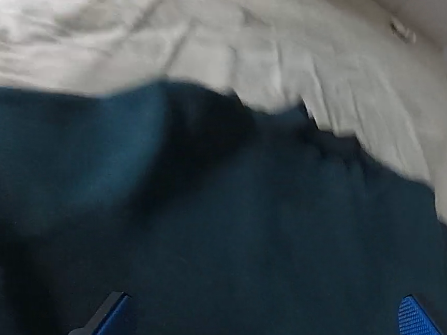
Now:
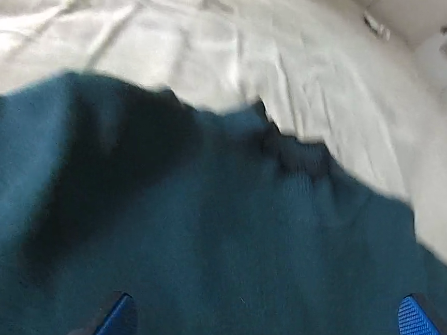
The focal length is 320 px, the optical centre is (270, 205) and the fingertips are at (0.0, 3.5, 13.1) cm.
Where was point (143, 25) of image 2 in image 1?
[198, 41]
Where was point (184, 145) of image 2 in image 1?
[247, 136]
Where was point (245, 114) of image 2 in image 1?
[290, 113]
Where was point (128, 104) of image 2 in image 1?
[207, 104]
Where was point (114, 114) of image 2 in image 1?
[197, 110]
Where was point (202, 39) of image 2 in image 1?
[247, 51]
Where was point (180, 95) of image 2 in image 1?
[242, 98]
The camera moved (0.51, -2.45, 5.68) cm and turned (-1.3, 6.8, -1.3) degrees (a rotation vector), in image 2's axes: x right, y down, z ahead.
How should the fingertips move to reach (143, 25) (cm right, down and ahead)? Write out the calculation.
Match in image 1: (198, 41)
Lens distortion: too large to triangulate
Depth by eye ≈ 24.0 cm
Right of the camera ≈ -11.5 cm
Down from the camera ≈ -16.3 cm
Offset = (right, down, depth) - fingertips = (-11.5, -16.3, 24.0) - (0.0, 3.5, 13.1) = (-11.5, -19.8, 10.9) cm
Would closing now pinch that exact spot? no
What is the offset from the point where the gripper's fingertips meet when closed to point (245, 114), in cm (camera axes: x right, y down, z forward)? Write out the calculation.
Match in image 1: (290, 113)
Lens distortion: small
Without the rotation = (290, 113) rotated by (1.3, -6.8, 1.3) degrees = (254, 105)
Shift in x = 254 - 245 = 9 px, too small to triangulate
Depth by eye ≈ 23.9 cm
Right of the camera ≈ -1.9 cm
Down from the camera ≈ -7.0 cm
Offset = (right, down, depth) - fingertips = (-1.9, -7.0, 23.9) - (0.0, 3.5, 13.1) = (-1.9, -10.5, 10.8) cm
Would closing now pinch that exact spot? no
